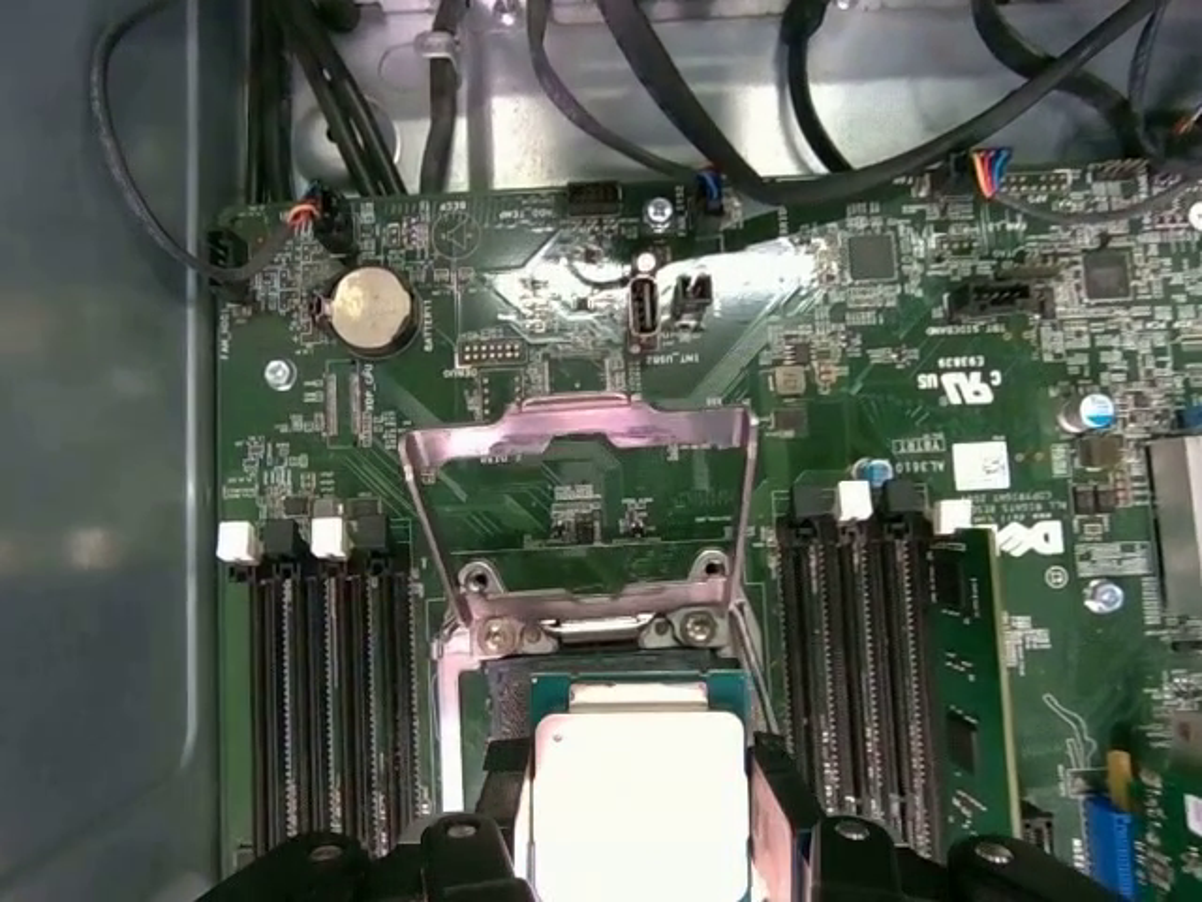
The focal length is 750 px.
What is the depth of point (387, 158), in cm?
19.7
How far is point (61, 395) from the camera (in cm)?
13.2
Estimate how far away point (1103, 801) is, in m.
0.169
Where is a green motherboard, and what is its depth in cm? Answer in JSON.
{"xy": [928, 346], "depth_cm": 18.1}
